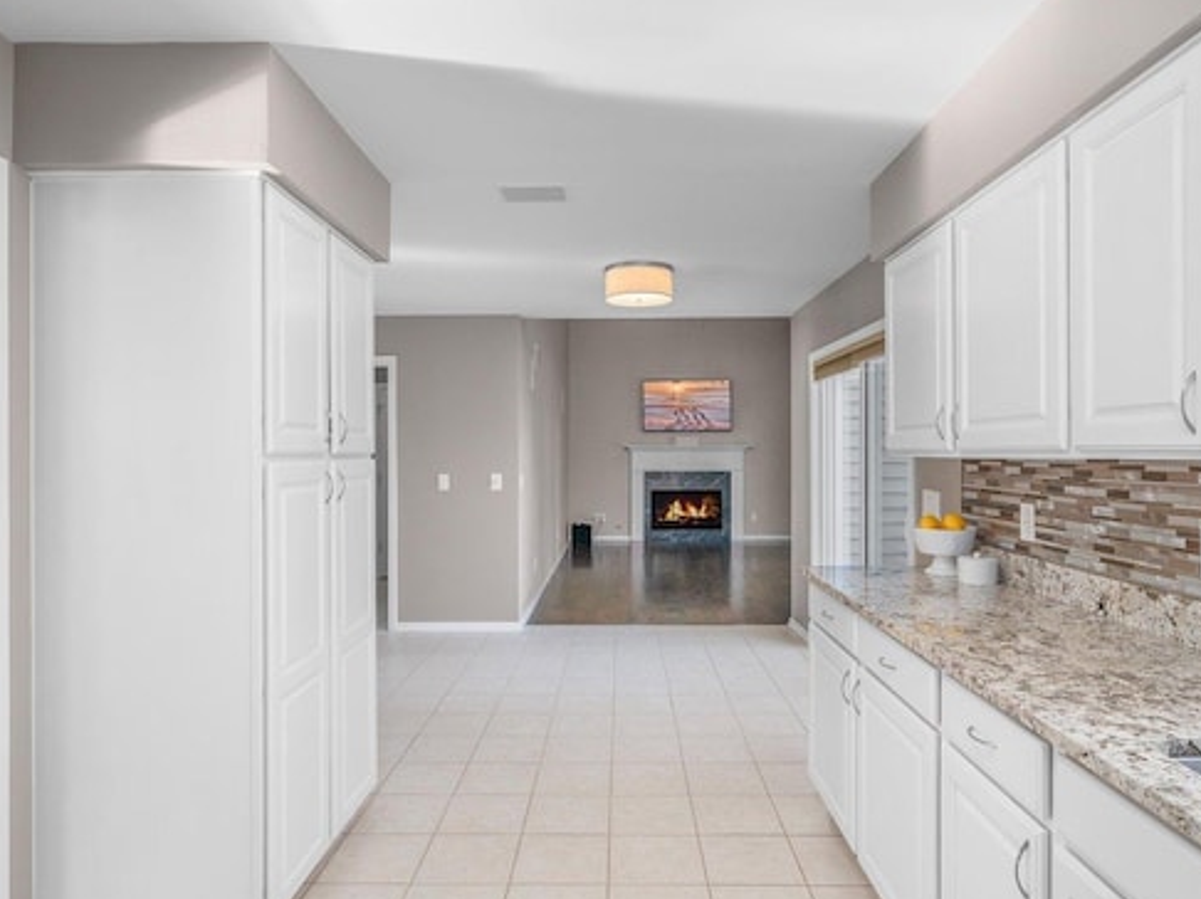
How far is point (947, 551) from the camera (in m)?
3.057
